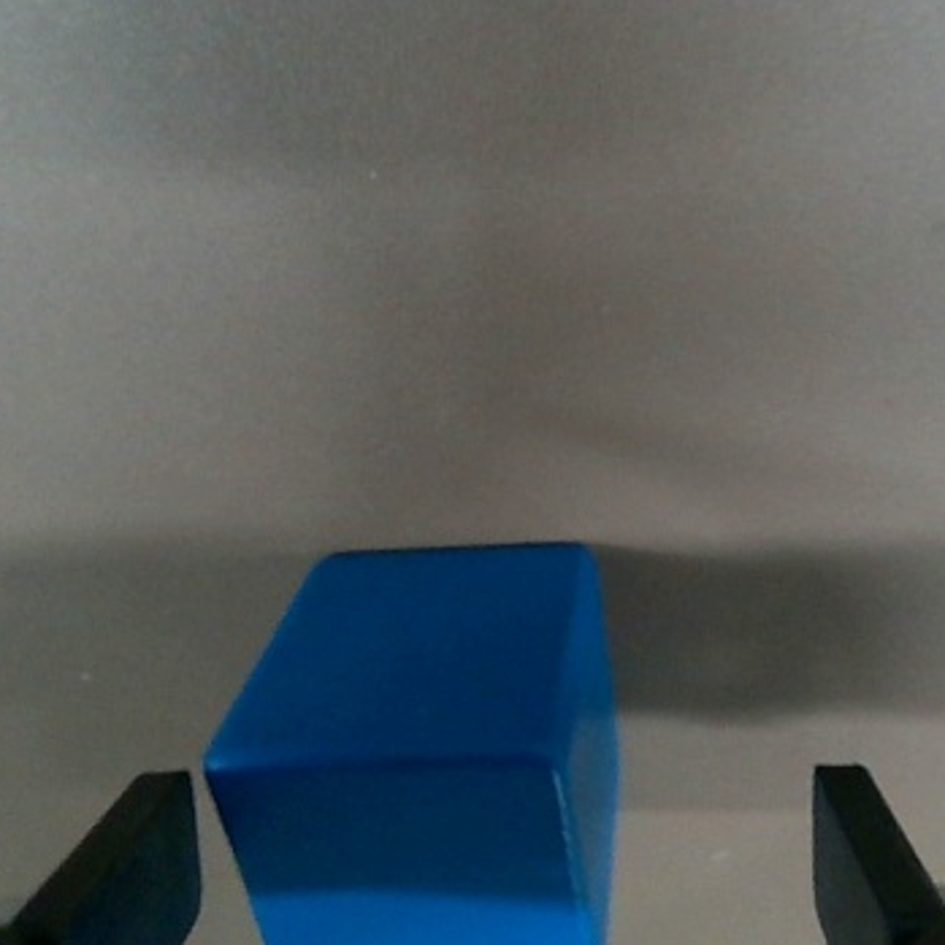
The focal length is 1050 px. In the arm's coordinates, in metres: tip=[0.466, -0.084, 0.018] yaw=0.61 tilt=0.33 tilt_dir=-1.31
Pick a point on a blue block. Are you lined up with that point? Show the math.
Blue block: pixel (415, 748)
Where the gripper would land: (506, 783)
Gap right in the picture ≈ -0.007 m
Gap up in the picture ≈ 0.025 m
Picture right, in the arm's axes = (cos(yaw), sin(yaw)) = (cos(0.61), sin(0.61)) = (0.820, 0.573)
Picture up, in the arm's axes = (-sin(yaw), cos(yaw)) = (-0.573, 0.820)
Move = gap right × picture right + gap up × picture up = -0.007 × (0.820, 0.573) + 0.025 × (-0.573, 0.820) = (-0.020, 0.016) m
Goal = tip + move = (0.466, -0.084) + (-0.020, 0.016) = (0.446, -0.068) m
Length of the move = √((-0.020)² + 0.016²) = 0.026 m
Lined up (within 0.02 m)? 0.026 ≥ 0.02, so no
